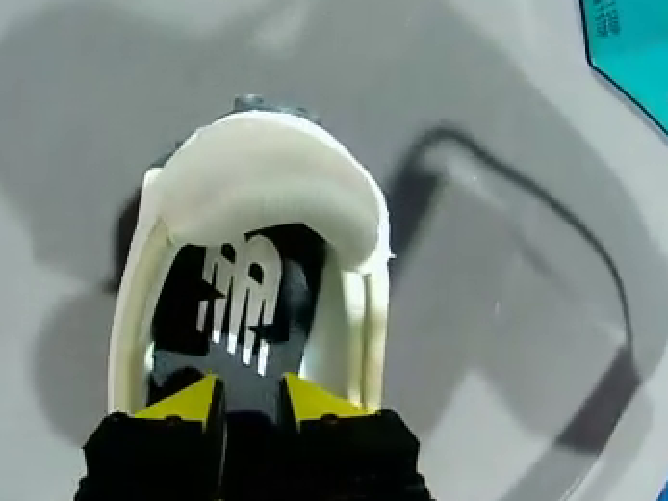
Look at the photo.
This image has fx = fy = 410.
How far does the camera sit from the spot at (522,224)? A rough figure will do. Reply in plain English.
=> Roughly 240 millimeters.
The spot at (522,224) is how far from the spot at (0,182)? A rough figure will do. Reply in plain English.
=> Just about 292 millimeters.
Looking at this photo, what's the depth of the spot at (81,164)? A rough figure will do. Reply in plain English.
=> Maybe 156 millimeters.
